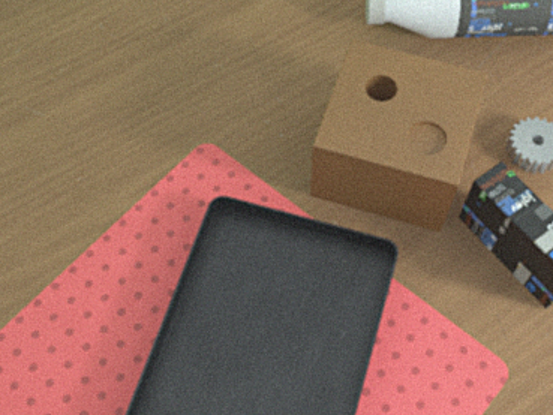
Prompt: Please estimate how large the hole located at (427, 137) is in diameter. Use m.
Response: 0.027 m.

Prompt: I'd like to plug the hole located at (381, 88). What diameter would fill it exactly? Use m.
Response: 0.023 m.

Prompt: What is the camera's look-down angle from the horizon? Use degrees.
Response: 62 degrees.

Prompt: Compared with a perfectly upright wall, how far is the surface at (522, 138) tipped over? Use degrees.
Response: 88 degrees.

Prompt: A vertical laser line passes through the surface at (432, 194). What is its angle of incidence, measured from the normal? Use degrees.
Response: 90 degrees.

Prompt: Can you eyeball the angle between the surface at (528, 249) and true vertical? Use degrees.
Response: 1 degree.

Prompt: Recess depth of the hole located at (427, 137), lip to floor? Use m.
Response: 0.003 m.

